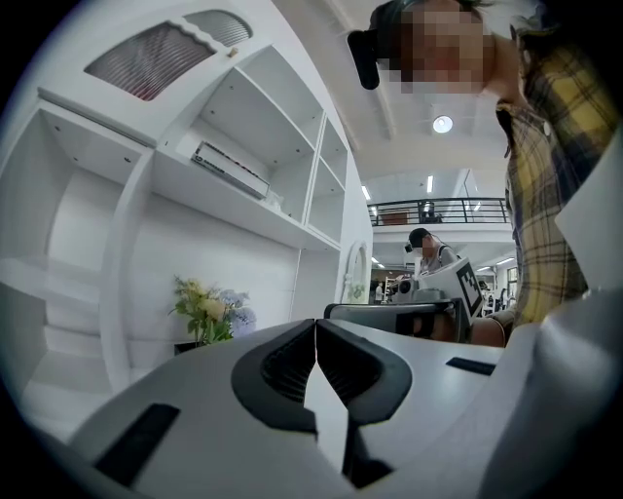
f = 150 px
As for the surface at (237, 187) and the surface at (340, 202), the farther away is the surface at (340, 202).
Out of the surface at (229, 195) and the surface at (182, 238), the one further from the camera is the surface at (182, 238).
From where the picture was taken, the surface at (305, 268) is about 76.4 centimetres away.
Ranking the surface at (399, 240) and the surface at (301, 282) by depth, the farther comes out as the surface at (399, 240).
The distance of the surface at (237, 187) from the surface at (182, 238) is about 26.8 centimetres.
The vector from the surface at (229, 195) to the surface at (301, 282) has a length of 56.8 centimetres.
